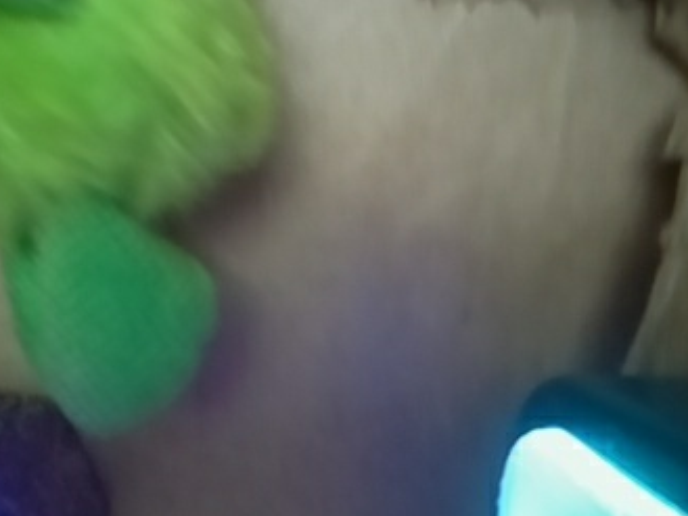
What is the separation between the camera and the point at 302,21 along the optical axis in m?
0.081

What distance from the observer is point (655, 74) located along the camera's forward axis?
0.085 metres

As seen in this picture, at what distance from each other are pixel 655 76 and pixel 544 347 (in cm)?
3.4

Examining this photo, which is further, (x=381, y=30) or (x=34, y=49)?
(x=381, y=30)

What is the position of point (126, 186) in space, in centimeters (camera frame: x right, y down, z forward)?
(-1.8, -0.6, 5.7)

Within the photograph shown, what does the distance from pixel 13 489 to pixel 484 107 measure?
0.232 ft

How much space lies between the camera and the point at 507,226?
0.286 feet

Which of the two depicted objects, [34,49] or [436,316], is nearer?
[34,49]

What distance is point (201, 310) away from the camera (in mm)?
64

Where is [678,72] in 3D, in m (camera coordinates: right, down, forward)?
(0.039, -0.021, 0.084)

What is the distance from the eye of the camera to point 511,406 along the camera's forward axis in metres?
0.090

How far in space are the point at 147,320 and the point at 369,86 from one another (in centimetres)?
4.0

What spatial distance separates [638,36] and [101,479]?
85 millimetres

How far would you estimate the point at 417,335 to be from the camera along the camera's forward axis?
0.088m

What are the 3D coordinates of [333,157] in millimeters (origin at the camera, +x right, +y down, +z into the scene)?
(-1, -12, 84)

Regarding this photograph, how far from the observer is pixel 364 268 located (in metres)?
0.087

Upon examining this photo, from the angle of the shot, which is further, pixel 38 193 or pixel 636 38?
pixel 636 38

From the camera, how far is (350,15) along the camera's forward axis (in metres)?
0.081

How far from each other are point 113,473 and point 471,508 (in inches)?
1.80

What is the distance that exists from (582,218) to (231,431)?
0.165ft

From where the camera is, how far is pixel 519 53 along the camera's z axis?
8.4 centimetres
